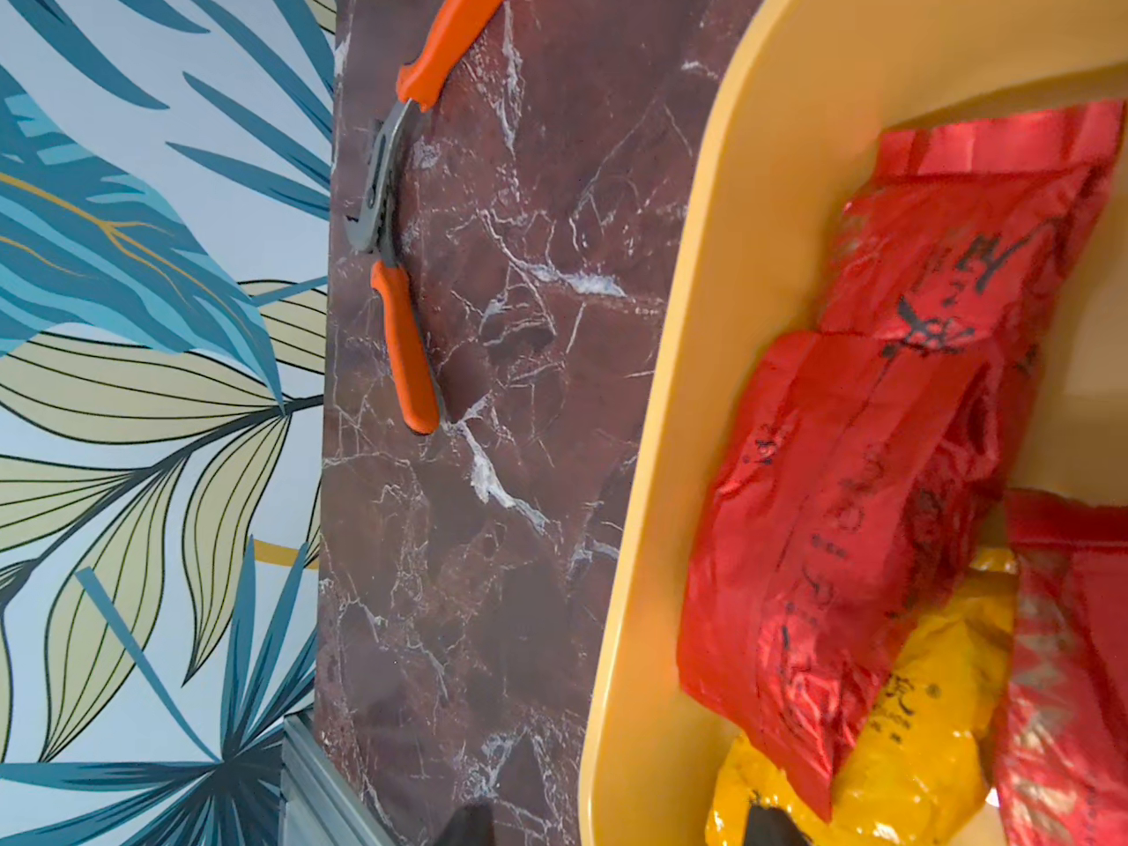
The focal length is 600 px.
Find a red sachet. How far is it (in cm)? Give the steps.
Location: (834, 528)
Opposite edges: (759, 361), (1004, 477)
Apparent span = sqrt((1004 - 759)^2 + (477 - 361)^2) = 271 px
Real span ≈ 6.1 cm
Distance from the camera = focal length * real span / apparent span = 600 * 6.1 / 271 = 13.5 cm
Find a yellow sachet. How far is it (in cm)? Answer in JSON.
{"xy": [910, 766], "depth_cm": 13.6}
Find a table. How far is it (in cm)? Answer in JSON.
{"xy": [517, 434], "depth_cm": 29.2}
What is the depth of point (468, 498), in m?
0.326
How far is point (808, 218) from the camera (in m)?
0.154
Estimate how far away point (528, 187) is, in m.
0.279
